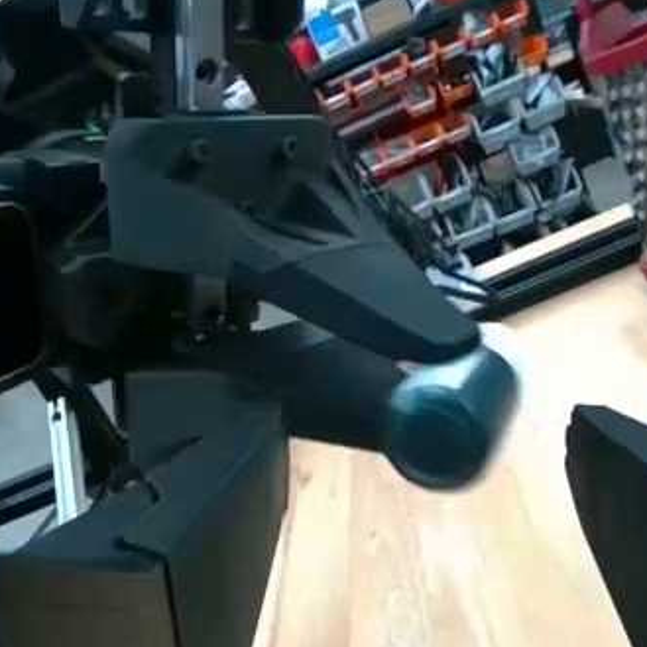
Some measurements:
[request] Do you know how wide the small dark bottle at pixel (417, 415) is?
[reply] 1.9 centimeters
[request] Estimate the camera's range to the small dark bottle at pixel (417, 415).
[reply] Close to 10.3 centimeters.
